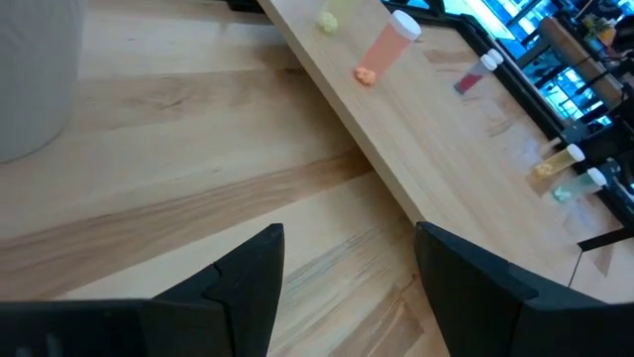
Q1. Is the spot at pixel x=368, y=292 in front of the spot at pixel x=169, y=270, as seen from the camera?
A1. no

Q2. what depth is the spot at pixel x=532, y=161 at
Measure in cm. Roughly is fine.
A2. 51 cm

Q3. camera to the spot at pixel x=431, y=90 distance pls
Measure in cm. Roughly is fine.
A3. 35 cm

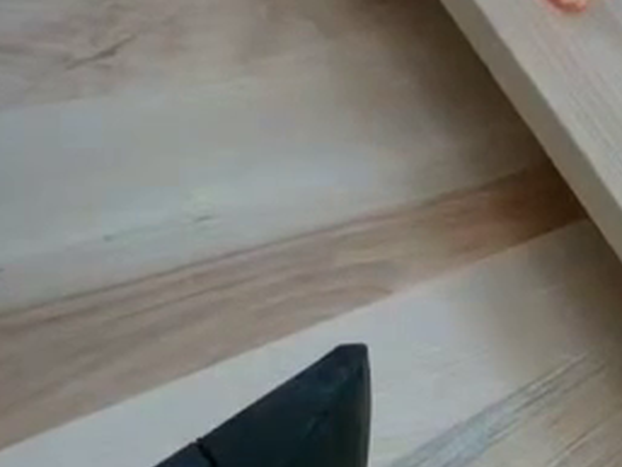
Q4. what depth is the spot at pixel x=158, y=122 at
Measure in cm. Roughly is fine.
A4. 25 cm

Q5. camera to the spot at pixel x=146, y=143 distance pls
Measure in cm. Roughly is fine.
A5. 24 cm

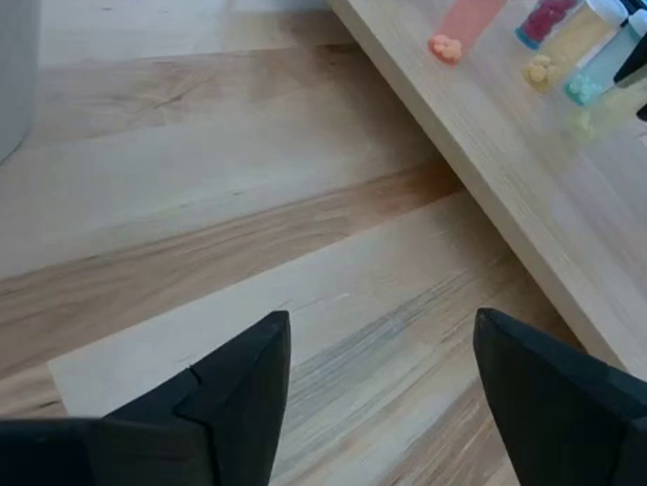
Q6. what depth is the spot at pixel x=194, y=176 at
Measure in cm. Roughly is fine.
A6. 22 cm

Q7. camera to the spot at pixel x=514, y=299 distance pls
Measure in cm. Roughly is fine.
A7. 27 cm

